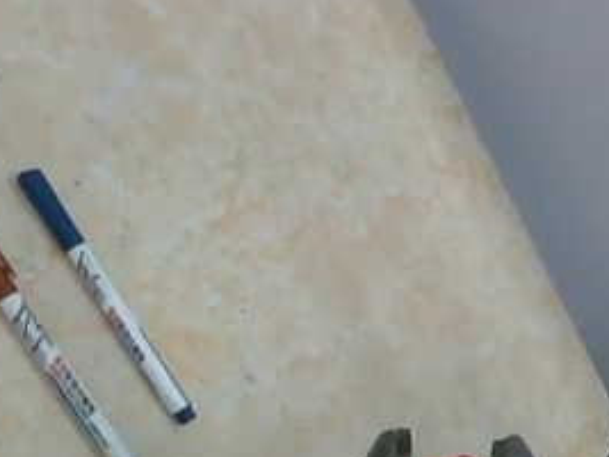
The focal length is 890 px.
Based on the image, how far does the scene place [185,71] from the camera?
57.0 centimetres

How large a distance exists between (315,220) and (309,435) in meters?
0.149

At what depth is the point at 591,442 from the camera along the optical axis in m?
0.686

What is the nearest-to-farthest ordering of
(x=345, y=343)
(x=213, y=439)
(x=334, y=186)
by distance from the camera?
(x=213, y=439) < (x=345, y=343) < (x=334, y=186)

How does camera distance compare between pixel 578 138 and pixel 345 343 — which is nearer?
pixel 345 343

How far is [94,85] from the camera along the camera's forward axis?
51.7 centimetres

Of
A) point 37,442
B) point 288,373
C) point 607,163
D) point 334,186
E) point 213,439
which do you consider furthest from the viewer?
point 607,163

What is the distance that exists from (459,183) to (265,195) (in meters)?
0.214

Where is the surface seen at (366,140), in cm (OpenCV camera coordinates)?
(4.6, -6.3, 66.1)

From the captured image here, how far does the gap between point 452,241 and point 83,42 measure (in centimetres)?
29.8

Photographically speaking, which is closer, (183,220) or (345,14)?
(183,220)

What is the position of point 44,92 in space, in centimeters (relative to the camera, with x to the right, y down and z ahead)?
(-13.0, -6.7, 49.4)

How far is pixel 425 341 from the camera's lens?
604mm

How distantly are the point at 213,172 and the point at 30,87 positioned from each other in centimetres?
10.8

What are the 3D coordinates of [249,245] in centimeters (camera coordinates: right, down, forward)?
(-3.0, 1.1, 53.8)

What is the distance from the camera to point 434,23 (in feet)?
2.754

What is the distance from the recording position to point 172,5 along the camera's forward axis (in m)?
0.588

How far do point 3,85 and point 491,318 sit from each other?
369 millimetres

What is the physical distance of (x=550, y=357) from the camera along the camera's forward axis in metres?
0.698

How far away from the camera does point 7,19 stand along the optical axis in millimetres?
501

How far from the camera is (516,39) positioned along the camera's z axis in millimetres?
789

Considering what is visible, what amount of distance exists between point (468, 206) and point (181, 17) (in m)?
0.266

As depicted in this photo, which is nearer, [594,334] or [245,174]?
[245,174]
